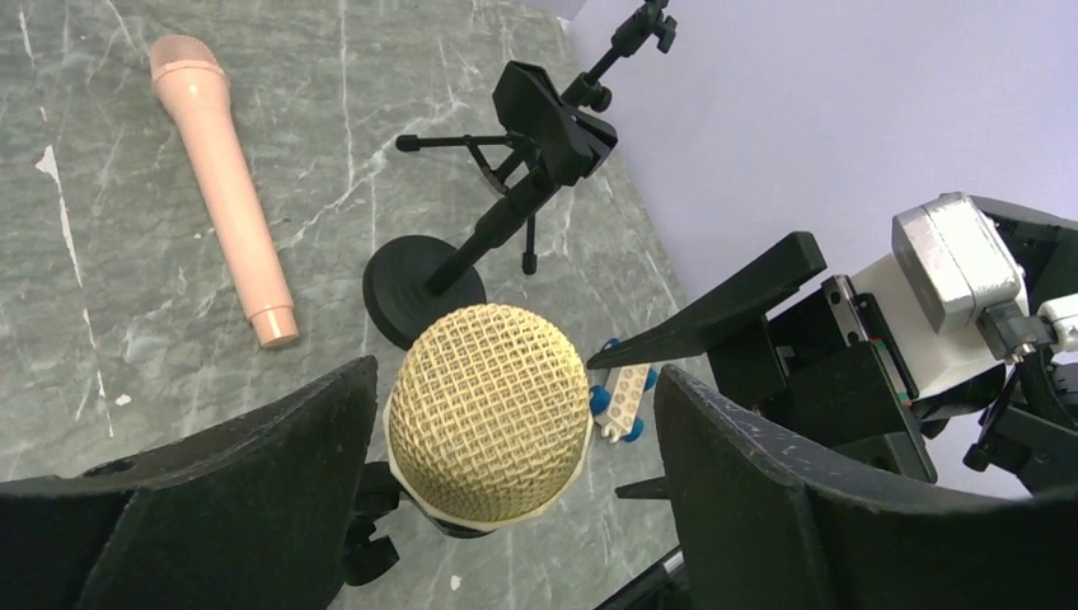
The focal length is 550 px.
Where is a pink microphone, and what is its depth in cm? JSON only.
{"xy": [184, 70], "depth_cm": 37.7}
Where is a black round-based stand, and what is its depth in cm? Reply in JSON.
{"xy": [406, 308], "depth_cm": 44.1}
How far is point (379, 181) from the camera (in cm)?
49.5
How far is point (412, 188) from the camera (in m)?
0.514
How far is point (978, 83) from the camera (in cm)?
50.3
